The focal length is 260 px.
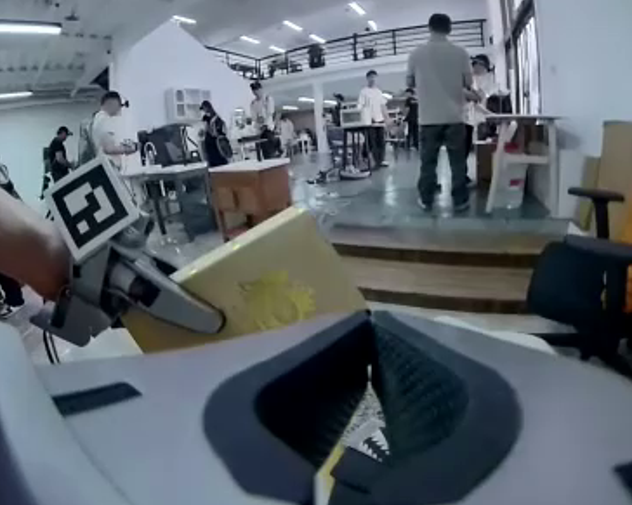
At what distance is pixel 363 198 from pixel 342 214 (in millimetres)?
436

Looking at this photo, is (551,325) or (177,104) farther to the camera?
(177,104)

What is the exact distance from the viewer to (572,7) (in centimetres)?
71.5

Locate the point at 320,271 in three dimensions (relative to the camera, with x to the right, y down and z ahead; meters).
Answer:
(0.005, 0.021, 0.296)

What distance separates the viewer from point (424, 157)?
1.767 meters

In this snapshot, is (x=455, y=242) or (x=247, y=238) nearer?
(x=247, y=238)

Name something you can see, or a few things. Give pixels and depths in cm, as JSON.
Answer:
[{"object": "book", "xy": [250, 278], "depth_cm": 27.4}]

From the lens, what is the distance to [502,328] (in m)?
1.104

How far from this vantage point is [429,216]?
1.850 metres

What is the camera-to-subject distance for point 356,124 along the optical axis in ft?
10.912

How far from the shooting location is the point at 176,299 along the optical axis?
0.229 m

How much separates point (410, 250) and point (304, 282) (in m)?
1.494

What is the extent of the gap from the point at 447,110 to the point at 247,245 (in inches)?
73.50

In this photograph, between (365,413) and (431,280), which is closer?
(365,413)

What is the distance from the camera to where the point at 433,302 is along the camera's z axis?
4.456ft

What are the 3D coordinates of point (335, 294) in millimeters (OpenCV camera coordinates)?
(22, 48, 305)

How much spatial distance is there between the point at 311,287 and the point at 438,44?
1.980 m

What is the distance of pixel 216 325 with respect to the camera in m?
0.252
